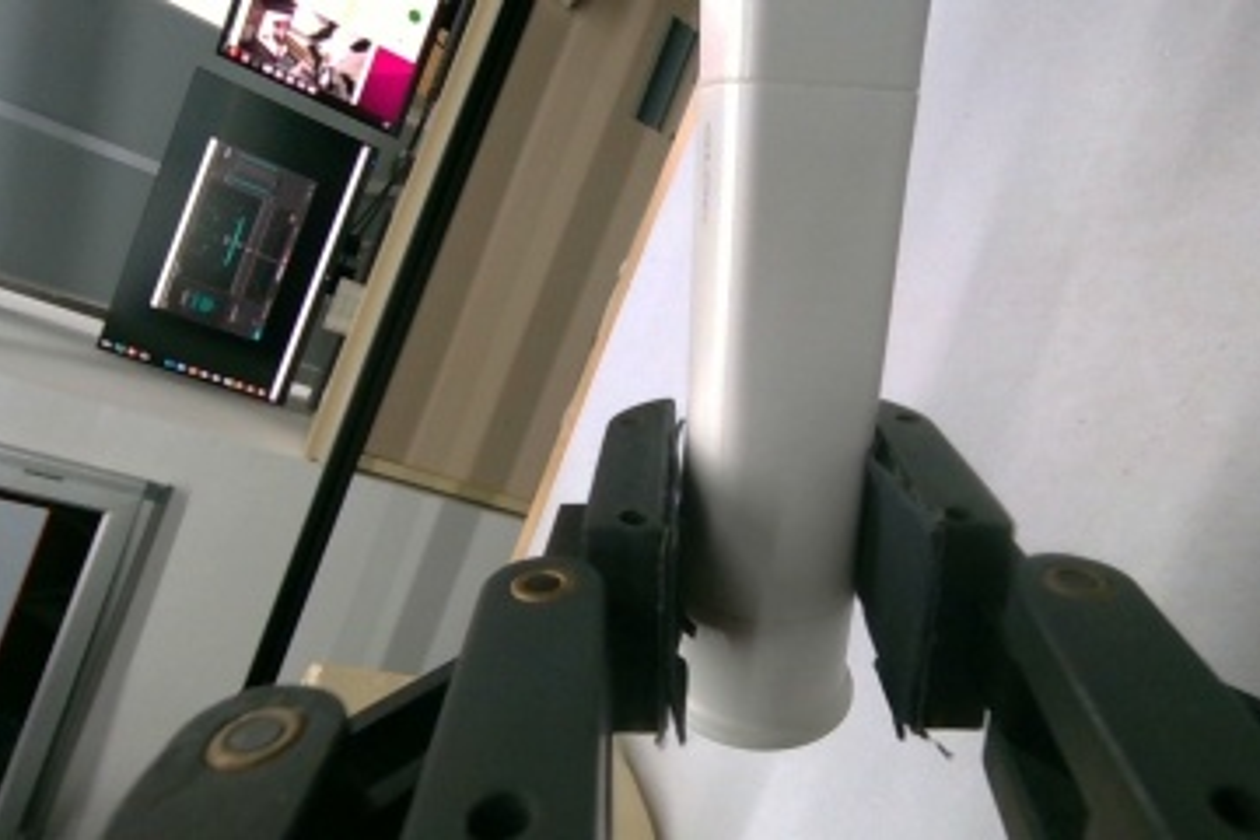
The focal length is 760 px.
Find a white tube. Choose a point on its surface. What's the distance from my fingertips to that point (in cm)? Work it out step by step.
Where the fingertips would meet: at (748, 470), depth ≈ 11.4 cm
White tube: at (810, 75), depth ≈ 7.6 cm
Ahead = object depth − fingertip depth = 7.6 − 11.4 = -3.8 cm
Right of the fingertips ≈ 0.3 cm
Down from the fingertips ≈ -4.2 cm
Distance = √(ahead² + right² + down²) = √((-3.8)² + 0.3² + (-4.2)²) = 5.7 cm
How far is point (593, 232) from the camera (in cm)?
147.6
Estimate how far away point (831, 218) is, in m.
0.080
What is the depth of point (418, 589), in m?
1.416
